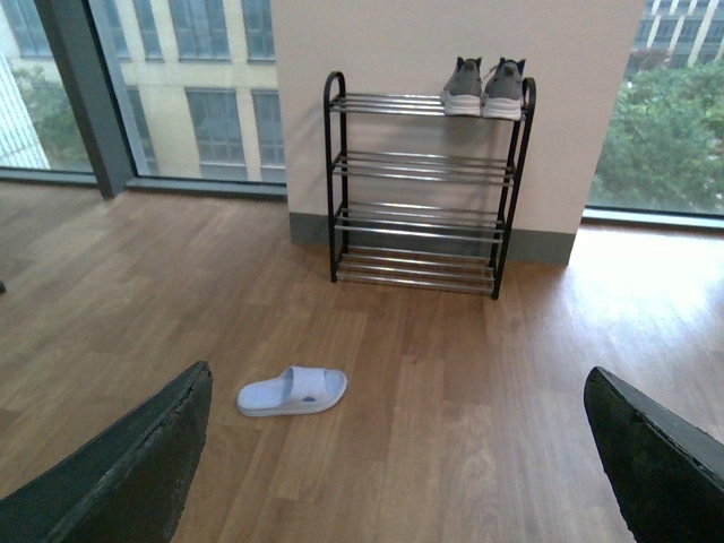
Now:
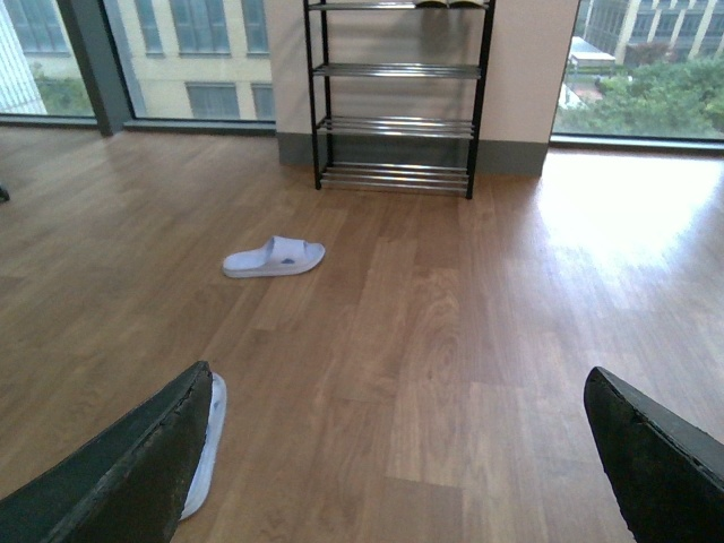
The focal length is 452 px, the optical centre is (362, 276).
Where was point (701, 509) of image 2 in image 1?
on the gripper
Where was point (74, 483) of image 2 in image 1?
on the gripper
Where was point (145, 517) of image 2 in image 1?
on the gripper
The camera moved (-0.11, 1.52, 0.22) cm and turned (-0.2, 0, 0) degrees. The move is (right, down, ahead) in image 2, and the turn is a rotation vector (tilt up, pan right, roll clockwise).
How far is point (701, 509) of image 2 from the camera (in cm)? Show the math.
In image 1: it moves with the camera, so can't triangulate
Depth ≈ 6.8 cm
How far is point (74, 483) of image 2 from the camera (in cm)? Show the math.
In image 1: it moves with the camera, so can't triangulate
Depth ≈ 6.3 cm
